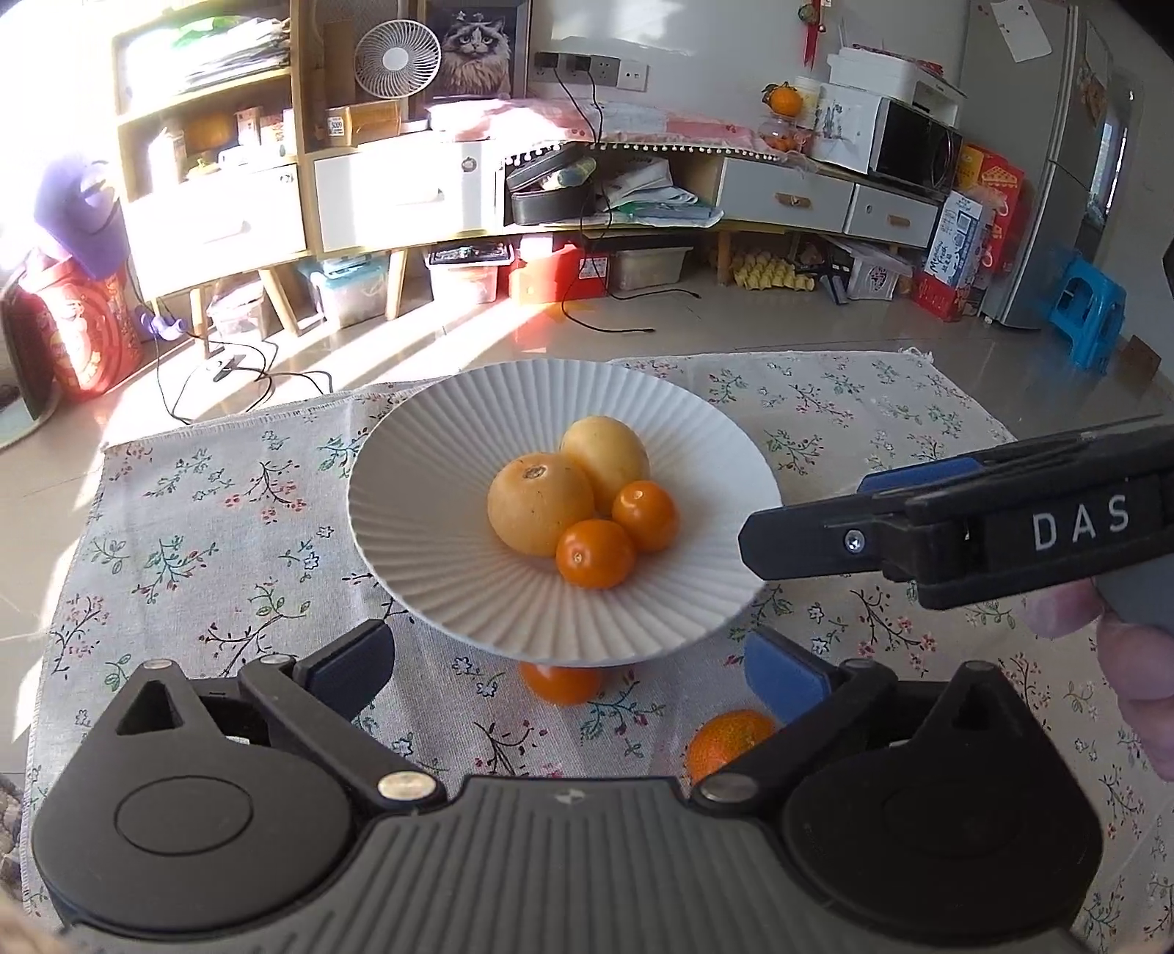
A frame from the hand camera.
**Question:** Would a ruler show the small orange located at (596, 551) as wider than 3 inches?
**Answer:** no

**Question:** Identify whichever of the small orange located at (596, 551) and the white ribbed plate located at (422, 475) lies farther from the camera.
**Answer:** the white ribbed plate

